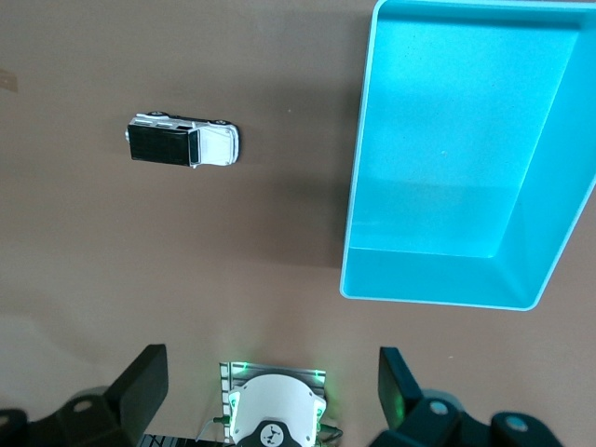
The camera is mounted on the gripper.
Left/right direction to push the jeep to the bin at x=455, y=141: right.
The vertical direction in the image that takes the gripper toward the jeep is up.
Gripper direction (vertical, image) to get away from the bin at x=455, y=141: down.
